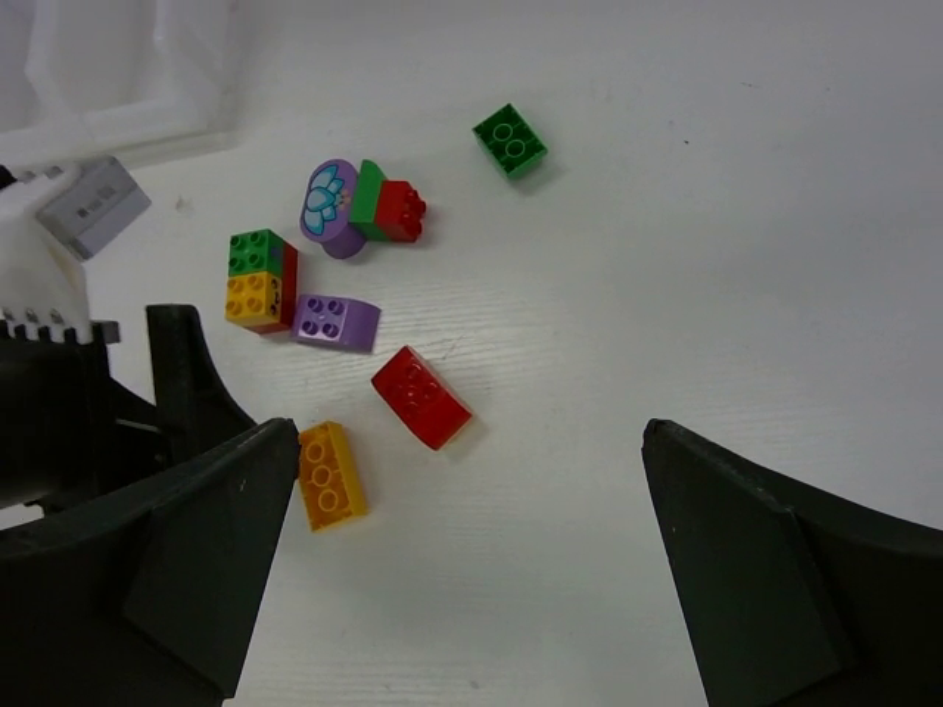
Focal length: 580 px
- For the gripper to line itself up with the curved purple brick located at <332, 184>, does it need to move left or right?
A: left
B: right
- A
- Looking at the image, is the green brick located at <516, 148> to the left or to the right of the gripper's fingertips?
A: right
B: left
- A
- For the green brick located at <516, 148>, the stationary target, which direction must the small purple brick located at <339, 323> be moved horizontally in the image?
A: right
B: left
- A
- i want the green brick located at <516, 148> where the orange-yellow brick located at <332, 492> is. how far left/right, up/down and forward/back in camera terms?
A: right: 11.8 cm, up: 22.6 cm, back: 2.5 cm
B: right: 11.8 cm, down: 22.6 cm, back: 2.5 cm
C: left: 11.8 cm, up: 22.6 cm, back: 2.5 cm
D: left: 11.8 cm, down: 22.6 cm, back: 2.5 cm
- D
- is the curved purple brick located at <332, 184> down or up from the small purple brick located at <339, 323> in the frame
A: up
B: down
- A
